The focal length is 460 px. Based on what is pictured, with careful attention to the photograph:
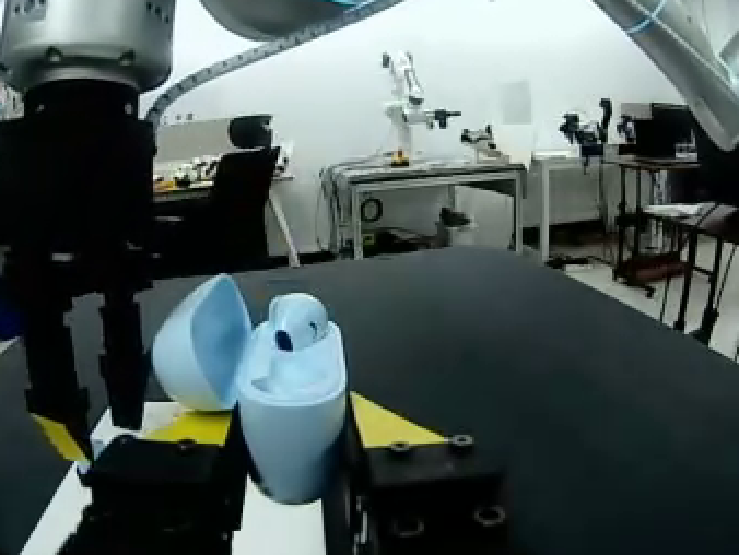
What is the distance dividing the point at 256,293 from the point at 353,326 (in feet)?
0.552

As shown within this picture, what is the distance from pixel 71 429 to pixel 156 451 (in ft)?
0.446

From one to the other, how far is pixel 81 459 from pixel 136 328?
78mm

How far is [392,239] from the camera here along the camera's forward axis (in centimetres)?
288.7

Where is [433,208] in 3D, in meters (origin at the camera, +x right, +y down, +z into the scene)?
(0.467, -0.485, 3.269)

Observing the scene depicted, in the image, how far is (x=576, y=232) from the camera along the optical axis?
351.7 cm

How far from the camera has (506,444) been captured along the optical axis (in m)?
0.279

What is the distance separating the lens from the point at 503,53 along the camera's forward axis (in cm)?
299.9

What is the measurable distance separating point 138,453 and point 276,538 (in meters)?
0.156

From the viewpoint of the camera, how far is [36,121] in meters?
0.154

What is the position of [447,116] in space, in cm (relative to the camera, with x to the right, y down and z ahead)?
(47.7, -93.1, 258.5)

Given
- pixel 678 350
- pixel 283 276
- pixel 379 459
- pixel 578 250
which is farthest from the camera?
pixel 578 250

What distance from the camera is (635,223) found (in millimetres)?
2657

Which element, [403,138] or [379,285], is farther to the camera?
[403,138]

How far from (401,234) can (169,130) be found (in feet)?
5.539

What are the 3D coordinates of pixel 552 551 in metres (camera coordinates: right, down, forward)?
(0.095, 0.138, 0.189)

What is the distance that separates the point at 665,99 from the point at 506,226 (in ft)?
7.712

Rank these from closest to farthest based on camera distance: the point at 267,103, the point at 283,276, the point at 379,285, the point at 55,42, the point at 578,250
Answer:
1. the point at 55,42
2. the point at 379,285
3. the point at 283,276
4. the point at 267,103
5. the point at 578,250

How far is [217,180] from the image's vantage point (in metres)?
1.901

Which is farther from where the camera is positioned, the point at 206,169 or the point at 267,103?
the point at 267,103

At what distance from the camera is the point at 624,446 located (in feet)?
0.836

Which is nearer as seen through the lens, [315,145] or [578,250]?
[315,145]

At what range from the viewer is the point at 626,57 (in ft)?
10.413
